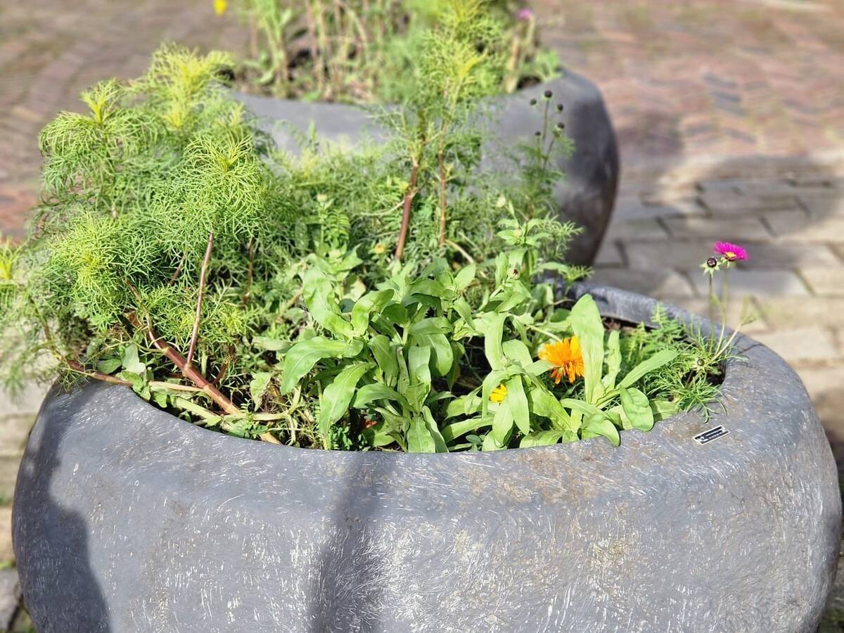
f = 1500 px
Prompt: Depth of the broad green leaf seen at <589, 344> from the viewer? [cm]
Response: Roughly 147 cm.

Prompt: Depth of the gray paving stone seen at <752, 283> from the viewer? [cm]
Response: Roughly 285 cm.

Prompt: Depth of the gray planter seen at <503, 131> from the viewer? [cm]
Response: Roughly 214 cm.

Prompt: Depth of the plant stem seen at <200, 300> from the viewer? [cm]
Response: Roughly 144 cm.

